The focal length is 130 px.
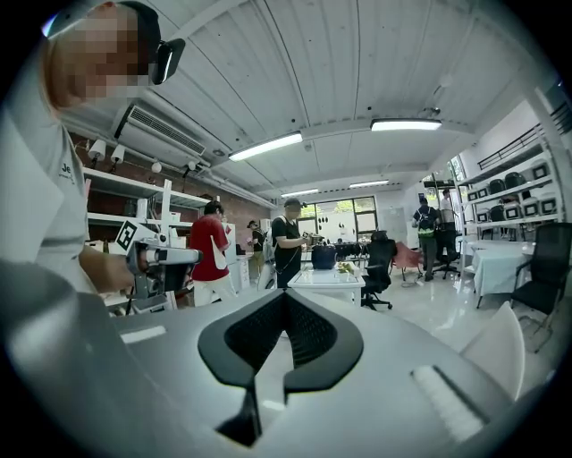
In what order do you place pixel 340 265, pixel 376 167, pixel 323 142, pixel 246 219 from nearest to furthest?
pixel 340 265 → pixel 323 142 → pixel 376 167 → pixel 246 219

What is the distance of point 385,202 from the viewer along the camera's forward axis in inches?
174.36

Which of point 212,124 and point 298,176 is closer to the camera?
point 212,124

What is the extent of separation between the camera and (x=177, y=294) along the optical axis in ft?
5.90

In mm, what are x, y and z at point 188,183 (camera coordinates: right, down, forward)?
(-2087, -841, 2421)

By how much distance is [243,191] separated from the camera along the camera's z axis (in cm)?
372.0

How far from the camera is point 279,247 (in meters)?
1.45

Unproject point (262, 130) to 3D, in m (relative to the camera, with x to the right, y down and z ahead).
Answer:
(-0.407, -1.556, 1.966)

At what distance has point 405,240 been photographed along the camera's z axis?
4.13 metres

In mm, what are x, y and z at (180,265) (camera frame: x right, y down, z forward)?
(-217, 86, 229)

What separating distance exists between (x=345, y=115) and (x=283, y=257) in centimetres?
225.2

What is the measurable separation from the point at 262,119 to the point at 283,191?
9.491 ft

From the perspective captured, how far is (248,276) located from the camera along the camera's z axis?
10.655 feet

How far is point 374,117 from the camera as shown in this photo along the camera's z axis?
1.61 metres

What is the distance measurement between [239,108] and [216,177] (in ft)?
5.33

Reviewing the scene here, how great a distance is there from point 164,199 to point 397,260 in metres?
4.30

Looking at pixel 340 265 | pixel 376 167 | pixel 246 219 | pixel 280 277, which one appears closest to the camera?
pixel 340 265

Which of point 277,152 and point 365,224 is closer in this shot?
point 277,152

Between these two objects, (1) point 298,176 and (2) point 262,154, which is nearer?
(2) point 262,154

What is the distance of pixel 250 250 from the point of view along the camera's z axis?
4.27m

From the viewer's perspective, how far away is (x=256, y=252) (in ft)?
11.64

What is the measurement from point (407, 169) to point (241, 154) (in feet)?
14.26

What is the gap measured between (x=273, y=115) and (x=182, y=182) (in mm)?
2163
